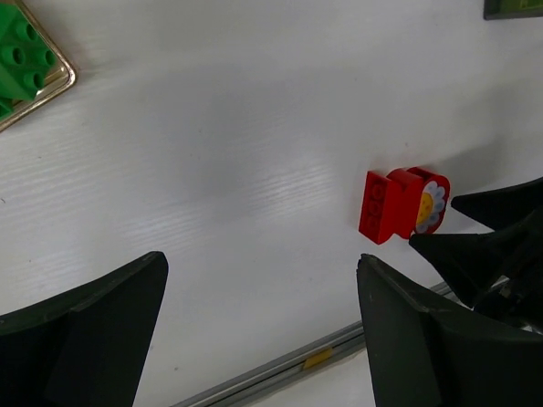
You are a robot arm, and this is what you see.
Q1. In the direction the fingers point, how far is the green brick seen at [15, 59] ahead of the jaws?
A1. 8.5 cm ahead.

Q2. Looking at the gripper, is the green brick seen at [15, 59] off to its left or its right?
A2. Pretty sure it's left.

